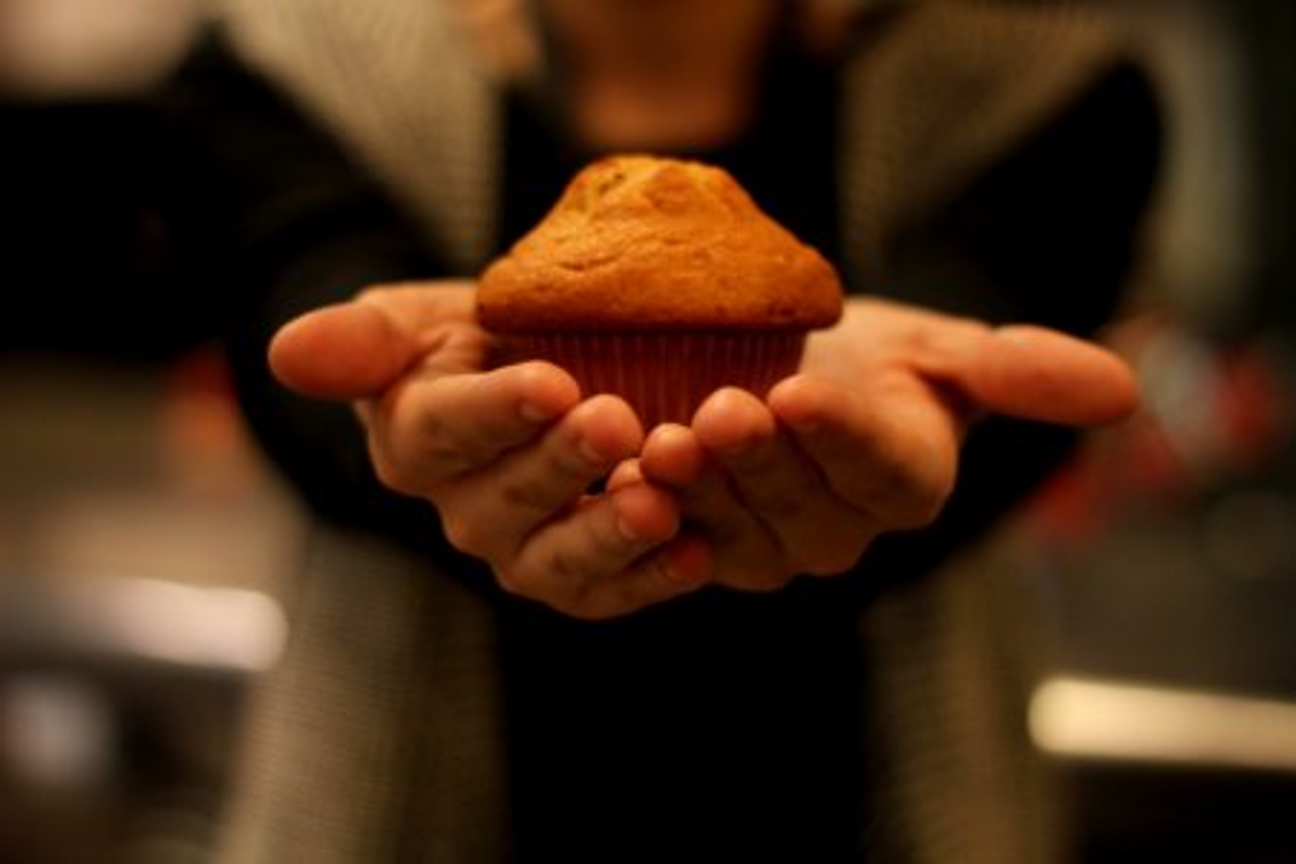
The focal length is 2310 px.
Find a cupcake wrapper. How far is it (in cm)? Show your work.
Location: (666, 364)
Edge pixels: (508, 352), (796, 367)
Size in the image = √((796 - 508)² + (367 - 352)²) = 288 px
Actual size ≈ 6.4 cm
Distance from the camera = focal length · actual size / size in the image = 2310 · 6.4 / 288 = 51.3 cm
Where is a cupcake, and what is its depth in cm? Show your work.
Location: (658, 286)
Edge pixels: (479, 280), (839, 298)
Size in the image = √((839 - 479)² + (298 - 280)²) = 360 px
Actual size ≈ 8.0 cm
Distance from the camera = focal length · actual size / size in the image = 2310 · 8.0 / 360 = 51.3 cm
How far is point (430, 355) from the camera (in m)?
0.494
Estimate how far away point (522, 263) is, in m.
0.521
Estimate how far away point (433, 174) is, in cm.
55.9
